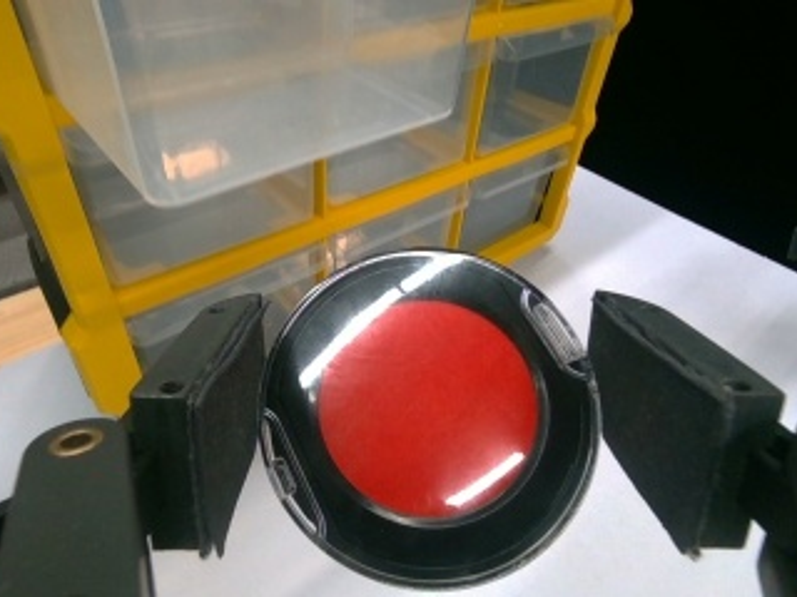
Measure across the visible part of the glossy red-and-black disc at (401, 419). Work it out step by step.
Physical span ≈ 5.1 cm
Edges: (265, 419), (596, 419)
Apparent span = 596 − 265 = 331 px
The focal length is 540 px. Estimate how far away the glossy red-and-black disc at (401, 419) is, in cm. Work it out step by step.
Depth = focal length × physical span ÷ apparent span = 540 × 5.1 ÷ 331 = 8.3 cm
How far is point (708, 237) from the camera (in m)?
0.536
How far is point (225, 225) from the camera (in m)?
0.274
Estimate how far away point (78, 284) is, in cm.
22.9
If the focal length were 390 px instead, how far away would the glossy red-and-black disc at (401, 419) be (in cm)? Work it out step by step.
Depth = focal length × physical span ÷ apparent span = 390 × 5.1 ÷ 331 = 6.0 cm
